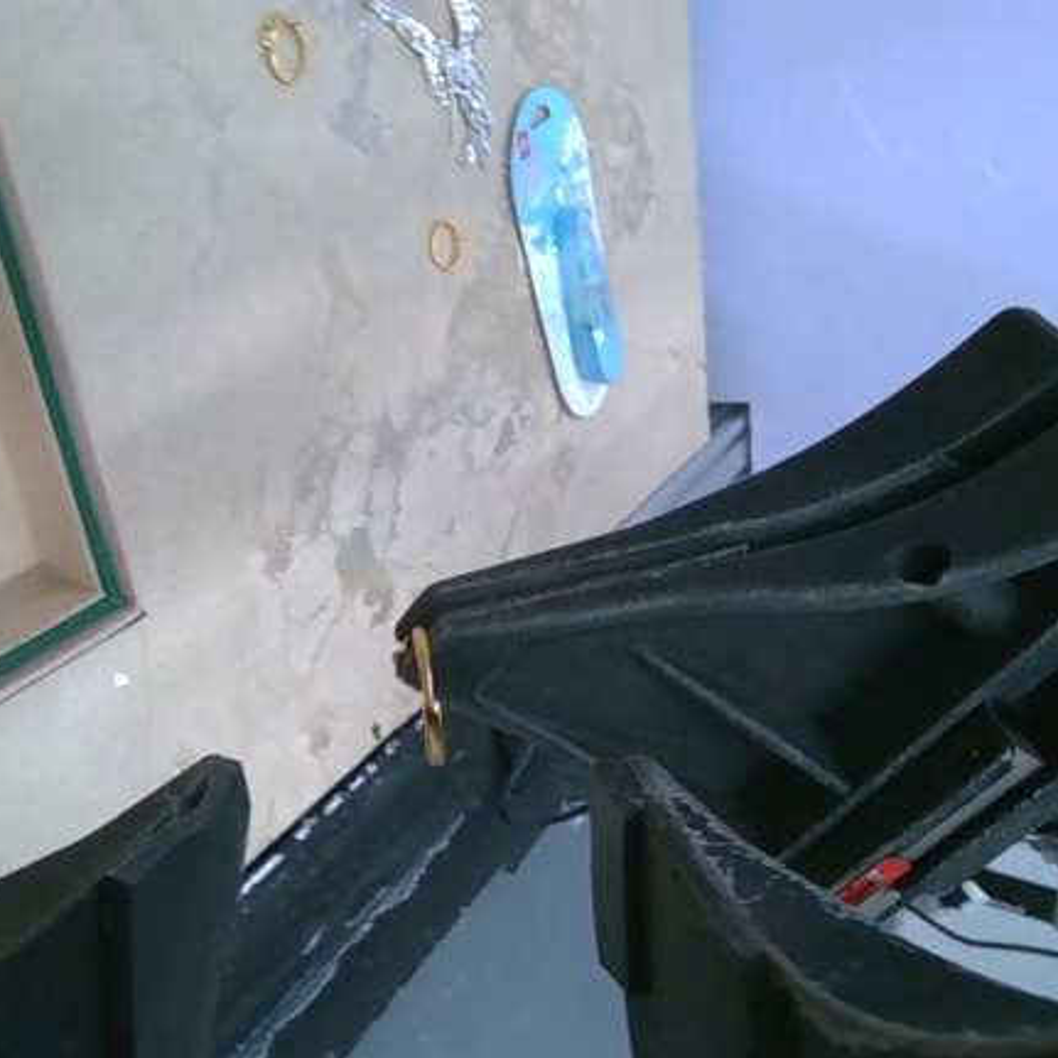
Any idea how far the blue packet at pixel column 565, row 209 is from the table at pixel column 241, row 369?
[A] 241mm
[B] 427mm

[A]

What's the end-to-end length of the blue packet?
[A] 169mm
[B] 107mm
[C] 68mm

[A]

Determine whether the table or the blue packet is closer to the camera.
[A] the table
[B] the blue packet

[A]

